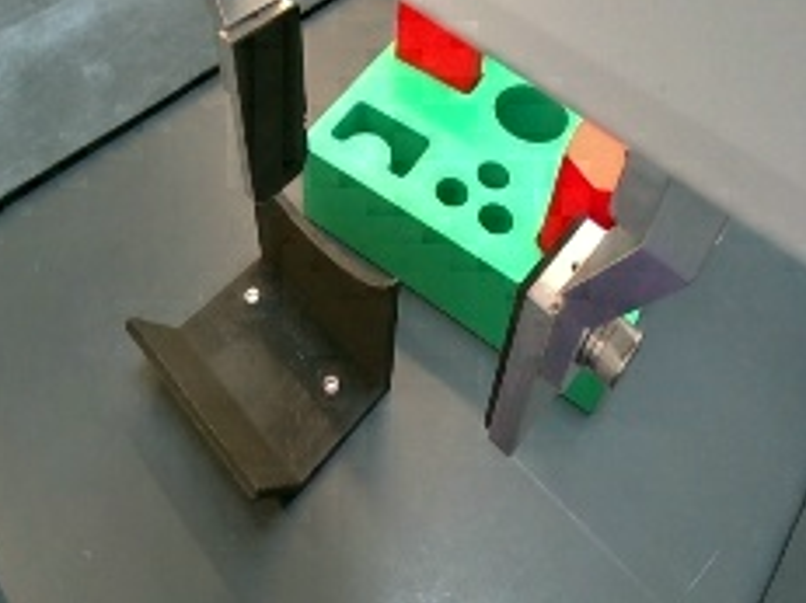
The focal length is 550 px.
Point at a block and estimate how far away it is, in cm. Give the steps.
Location: (423, 43)
Opposite edges: (400, 29), (476, 78)
Size in pixels = sqrt((476 - 400)^2 + (78 - 29)^2) = 90 px
Actual size: about 6.3 cm
Depth = focal length * actual size / size in pixels = 550 * 6.3 / 90 = 38.5 cm
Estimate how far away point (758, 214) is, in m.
0.064
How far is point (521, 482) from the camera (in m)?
0.316
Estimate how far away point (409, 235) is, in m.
0.351
